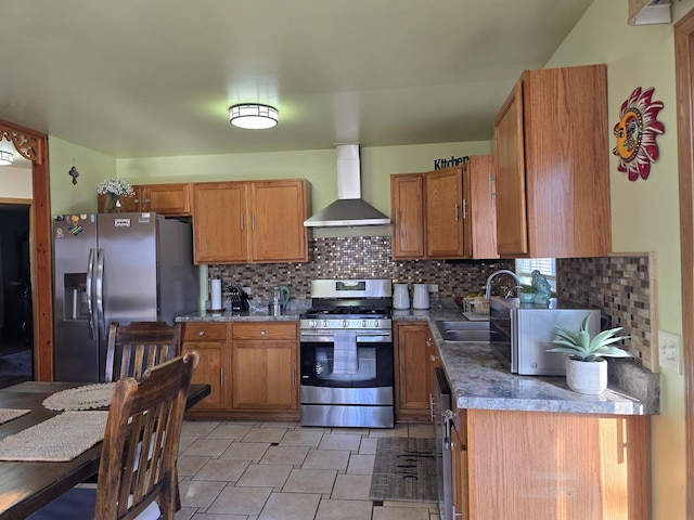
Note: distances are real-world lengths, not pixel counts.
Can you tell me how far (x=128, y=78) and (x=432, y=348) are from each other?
2.72 metres

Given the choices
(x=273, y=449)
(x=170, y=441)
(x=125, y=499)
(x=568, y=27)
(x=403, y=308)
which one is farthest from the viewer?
(x=403, y=308)

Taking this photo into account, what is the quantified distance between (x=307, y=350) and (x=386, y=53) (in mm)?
2381

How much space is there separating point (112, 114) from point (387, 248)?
8.36 feet

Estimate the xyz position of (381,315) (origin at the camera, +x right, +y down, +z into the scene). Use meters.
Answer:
(0.29, 0.47, 3.64)

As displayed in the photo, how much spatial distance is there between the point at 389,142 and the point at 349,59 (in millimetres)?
1798

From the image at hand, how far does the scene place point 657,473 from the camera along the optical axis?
143cm

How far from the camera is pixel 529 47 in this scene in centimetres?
223

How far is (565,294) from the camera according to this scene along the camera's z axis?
92.5 inches

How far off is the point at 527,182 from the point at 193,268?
3389mm

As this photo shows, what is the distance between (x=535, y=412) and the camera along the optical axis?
1508 millimetres

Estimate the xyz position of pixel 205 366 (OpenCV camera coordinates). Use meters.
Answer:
(-1.25, 0.94, 3.79)

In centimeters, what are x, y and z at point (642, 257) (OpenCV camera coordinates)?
(102, -1, 148)

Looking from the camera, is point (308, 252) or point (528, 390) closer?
point (528, 390)

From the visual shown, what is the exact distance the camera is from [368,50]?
7.33 feet

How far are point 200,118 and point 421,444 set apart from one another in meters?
2.98

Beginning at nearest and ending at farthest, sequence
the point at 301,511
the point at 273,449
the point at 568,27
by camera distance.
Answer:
1. the point at 568,27
2. the point at 301,511
3. the point at 273,449

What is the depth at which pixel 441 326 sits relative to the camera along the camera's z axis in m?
3.05

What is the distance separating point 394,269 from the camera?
4.18m

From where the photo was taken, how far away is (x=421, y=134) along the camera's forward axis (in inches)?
152

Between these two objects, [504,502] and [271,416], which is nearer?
[504,502]

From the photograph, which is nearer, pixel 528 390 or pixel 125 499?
pixel 125 499

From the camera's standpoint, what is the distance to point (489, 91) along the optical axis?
2840 millimetres
